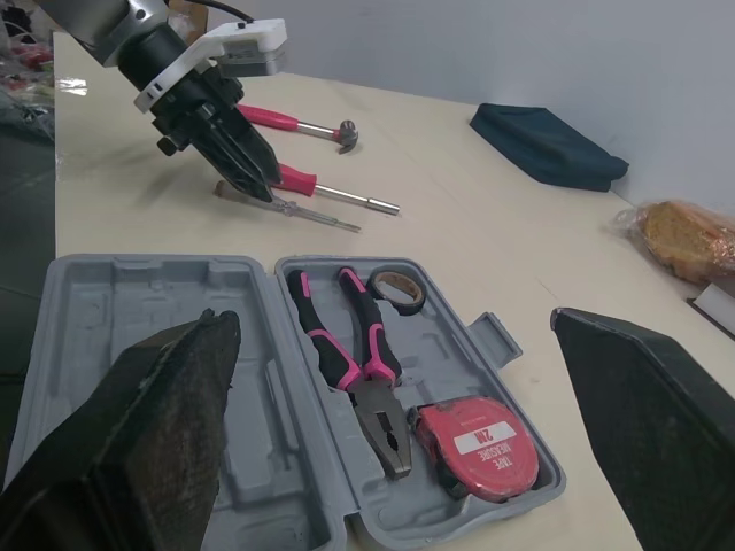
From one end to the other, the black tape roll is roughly 4.6 centimeters.
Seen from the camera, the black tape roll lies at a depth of 35.5 centimeters.
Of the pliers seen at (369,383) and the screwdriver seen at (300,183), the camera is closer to the pliers.
